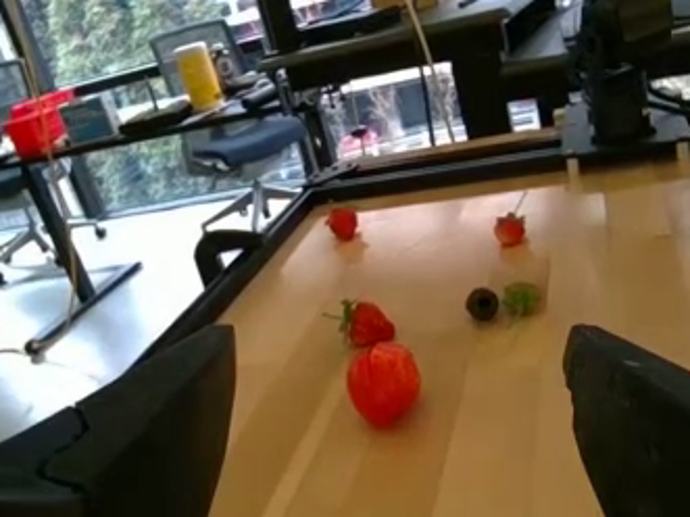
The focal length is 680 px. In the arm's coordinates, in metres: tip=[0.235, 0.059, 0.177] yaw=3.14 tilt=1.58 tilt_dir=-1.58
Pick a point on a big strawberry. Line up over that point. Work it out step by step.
Big strawberry: pixel (367, 326)
Where the gripper would land: below the image
Error right in the image ≈ -0.034 m
Error up in the image ≈ 0.348 m
Image right, in the arm's axes = (cos(yaw), sin(yaw)) = (cos(3.14), sin(3.14)) = (-1.000, 0.002)
Image up, in the arm's axes = (-sin(yaw), cos(yaw)) = (-0.002, -1.000)
Move = error right × image right + error up × image up = -0.034 × (-1.000, 0.002) + 0.348 × (-0.002, -1.000) = (0.033, -0.348) m
Target = tip + move = (0.235, 0.059) + (0.033, -0.348) = (0.268, -0.289) m
Length of the move = √(0.033² + (-0.348)²) = 0.350 m
Already lined up (within 0.02 m)? 0.350 ≥ 0.02, so no
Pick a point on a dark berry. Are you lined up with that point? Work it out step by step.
Dark berry: pixel (484, 303)
Where the gripper would land: below the image
Error right in the image ≈ 0.054 m
Error up in the image ≈ 0.363 m
Image right, in the arm's axes = (cos(yaw), sin(yaw)) = (cos(3.14), sin(3.14)) = (-1.000, 0.002)
Image up, in the arm's axes = (-sin(yaw), cos(yaw)) = (-0.002, -1.000)
Move = error right × image right + error up × image up = 0.054 × (-1.000, 0.002) + 0.363 × (-0.002, -1.000) = (-0.055, -0.363) m
Target = tip + move = (0.235, 0.059) + (-0.055, -0.363) = (0.180, -0.304) m
Length of the move = √((-0.055)² + (-0.363)²) = 0.367 m
Lined up (within 0.02 m)? 0.367 ≥ 0.02, so no
